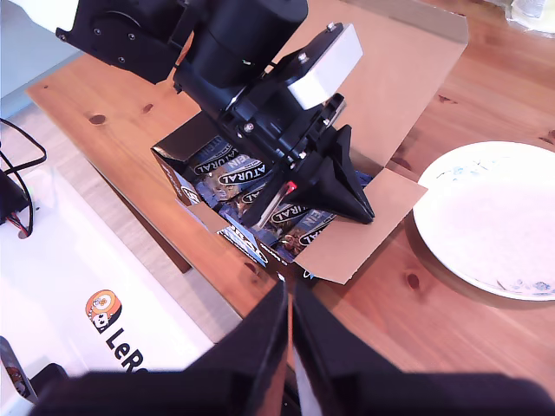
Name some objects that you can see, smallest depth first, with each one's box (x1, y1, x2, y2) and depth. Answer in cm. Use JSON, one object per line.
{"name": "open cardboard box", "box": [153, 0, 467, 284], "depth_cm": 39.6}
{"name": "blue snack bar wrapper", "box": [195, 154, 269, 208], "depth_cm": 43.0}
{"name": "white plate", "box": [414, 142, 555, 301], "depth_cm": 43.5}
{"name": "blue snack bar wrapper", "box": [188, 136, 239, 177], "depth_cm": 46.6}

